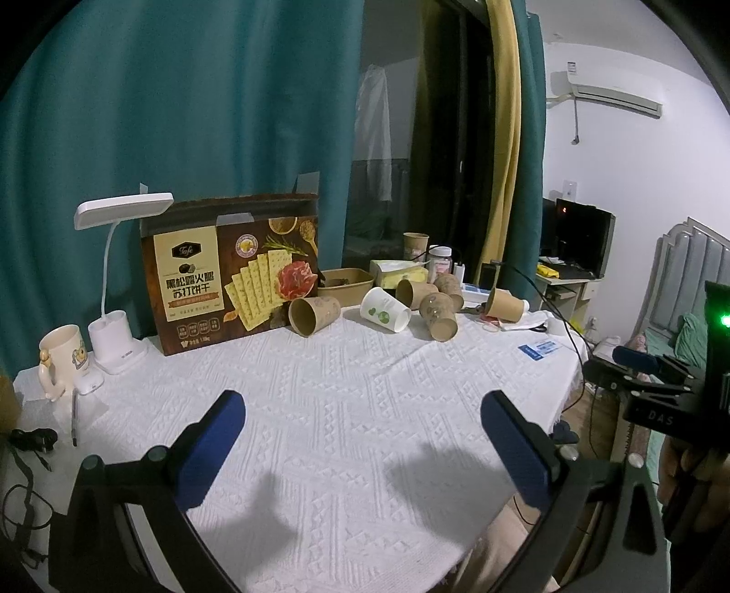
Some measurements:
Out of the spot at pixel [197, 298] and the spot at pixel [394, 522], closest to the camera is the spot at pixel [394, 522].
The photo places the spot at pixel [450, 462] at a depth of 27.6 cm.
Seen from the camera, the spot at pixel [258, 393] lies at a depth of 36.6 cm.
